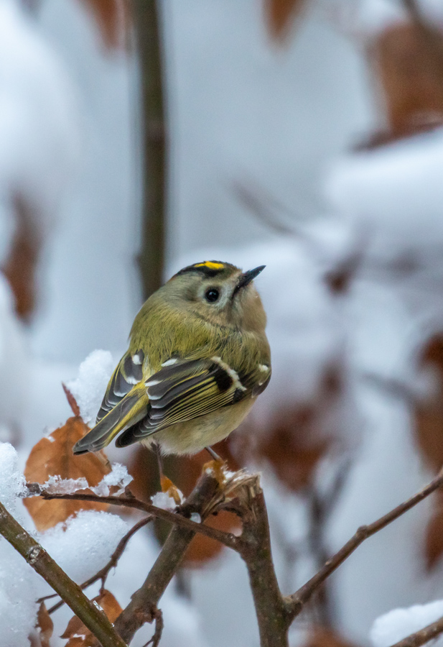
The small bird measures 0.050 m across.
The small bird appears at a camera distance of 0.368 m.
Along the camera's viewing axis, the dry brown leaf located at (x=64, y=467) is 0.295 m out.
